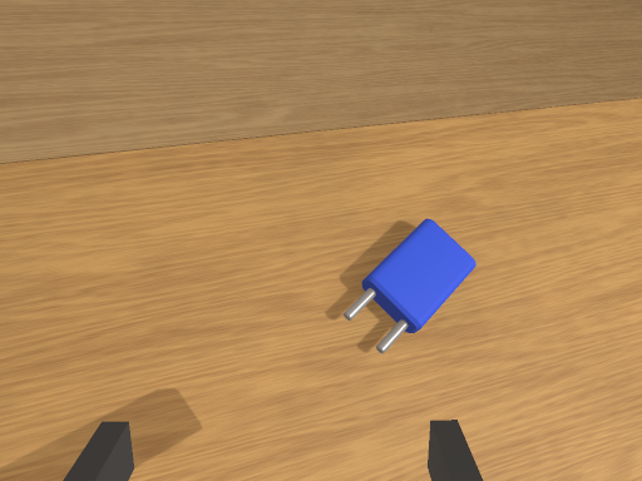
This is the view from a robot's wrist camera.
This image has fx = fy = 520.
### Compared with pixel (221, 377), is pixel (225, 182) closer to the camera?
nope

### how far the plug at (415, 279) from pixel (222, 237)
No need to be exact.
Close to 3 inches.

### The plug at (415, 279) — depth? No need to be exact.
The camera is 9 inches from the plug at (415, 279).

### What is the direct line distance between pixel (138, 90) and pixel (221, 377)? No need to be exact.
Straight line: 47 inches.

